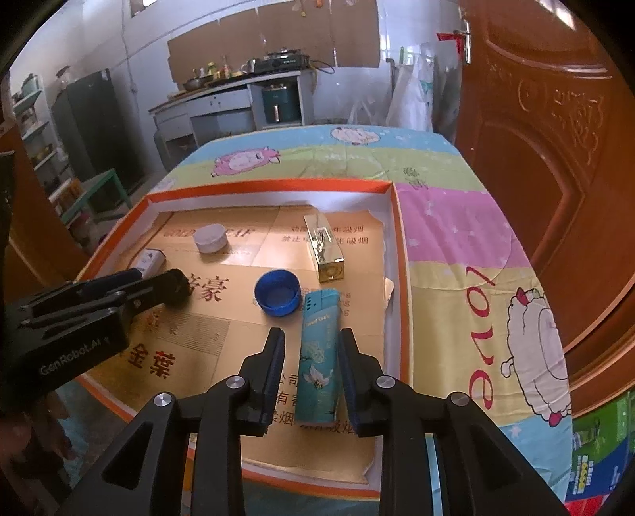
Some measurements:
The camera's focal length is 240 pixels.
distance from the gold box located at [324, 247] to the blue cap located at [277, 292] is roughly 1.7 inches
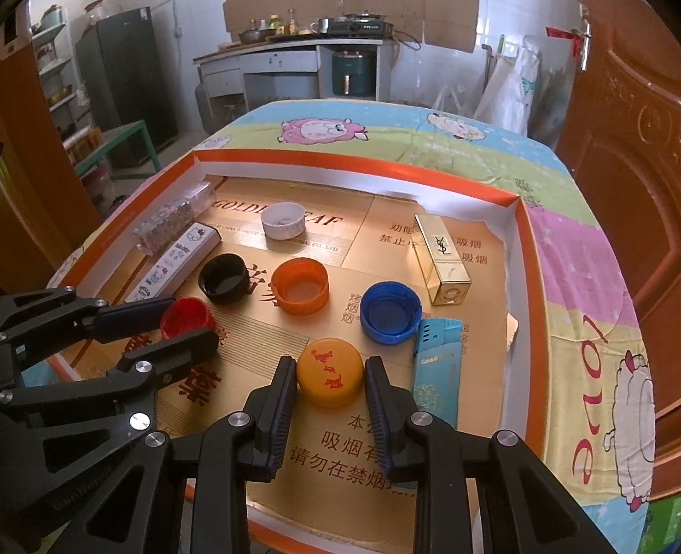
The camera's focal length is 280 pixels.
distance from the point at [396, 333] to the yellow cap located at [331, 380] is roughly 1.6 inches
